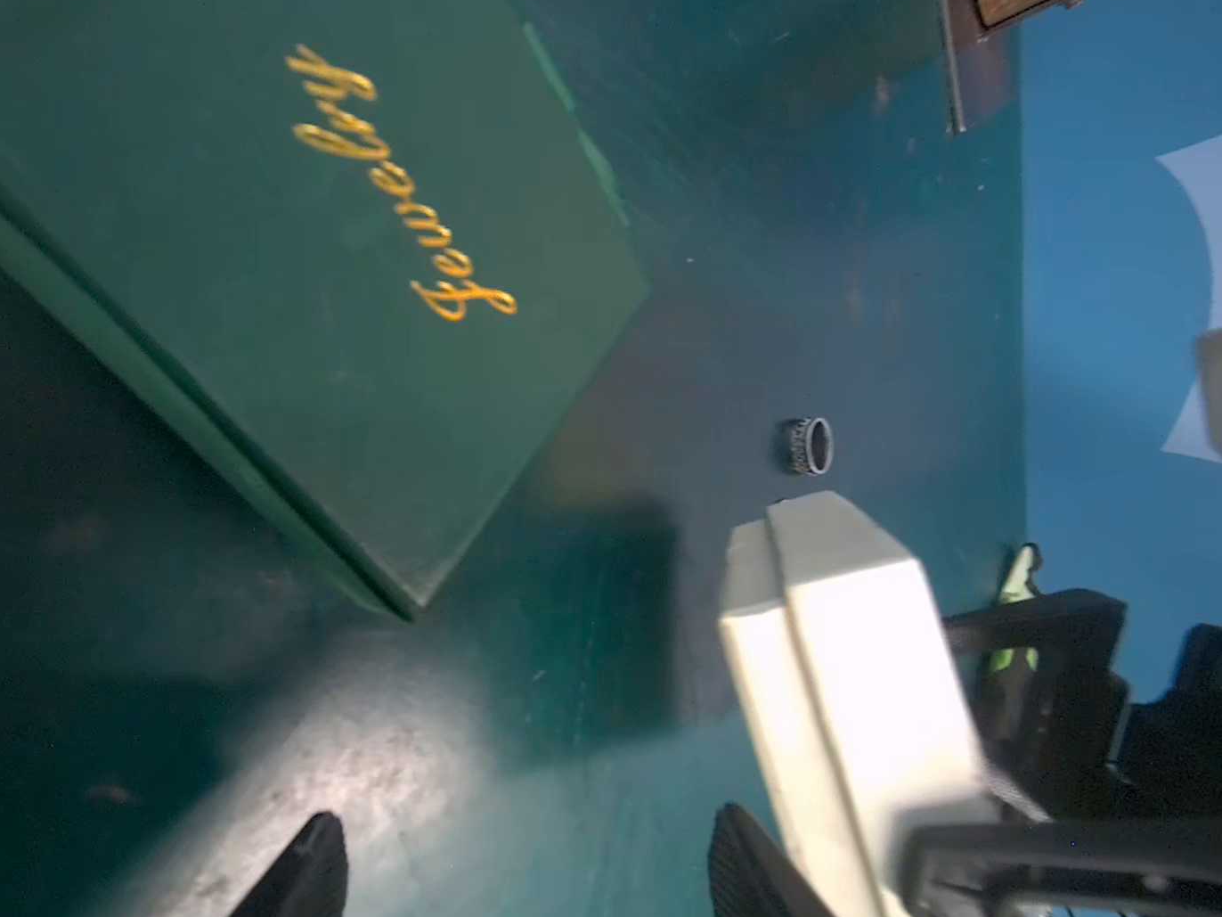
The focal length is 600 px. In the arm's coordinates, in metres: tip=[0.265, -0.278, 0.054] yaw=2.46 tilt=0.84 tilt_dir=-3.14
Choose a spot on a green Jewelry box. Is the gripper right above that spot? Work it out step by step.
Green Jewelry box: pixel (240, 125)
Spot straight below the gripper: (401, 722)
Error right in the image: about -0.042 m
Error up in the image: about 0.090 m
Image right, in the arm's axes = (cos(yaw), sin(yaw)) = (cos(2.46), sin(2.46)) = (-0.777, 0.630)
Image up, in the arm's axes = (-sin(yaw), cos(yaw)) = (-0.630, -0.777)
Move = error right * image right + error up * image up = -0.042 * (-0.777, 0.630) + 0.090 * (-0.630, -0.777) = (-0.024, -0.096) m
Target = tip + move = (0.265, -0.278) + (-0.024, -0.096) = (0.241, -0.374) m
Distance to move = sqrt((-0.024)^2 + (-0.096)^2) = 0.099 m
Lined up (within 0.02 m)? 0.099 >= 0.02, so no
